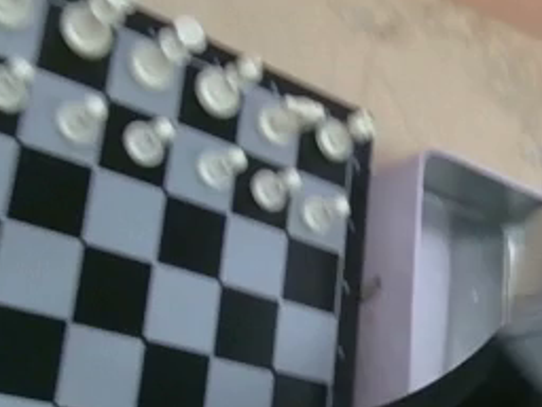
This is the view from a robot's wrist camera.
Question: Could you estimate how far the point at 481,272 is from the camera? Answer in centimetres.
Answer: About 50.7 cm

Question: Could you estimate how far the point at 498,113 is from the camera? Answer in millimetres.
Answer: About 552 mm

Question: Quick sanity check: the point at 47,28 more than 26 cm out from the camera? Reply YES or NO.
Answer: YES

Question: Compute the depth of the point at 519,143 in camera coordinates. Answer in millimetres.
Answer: About 558 mm

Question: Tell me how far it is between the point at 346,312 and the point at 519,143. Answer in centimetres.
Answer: About 19.7 cm

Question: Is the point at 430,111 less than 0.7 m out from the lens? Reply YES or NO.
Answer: YES

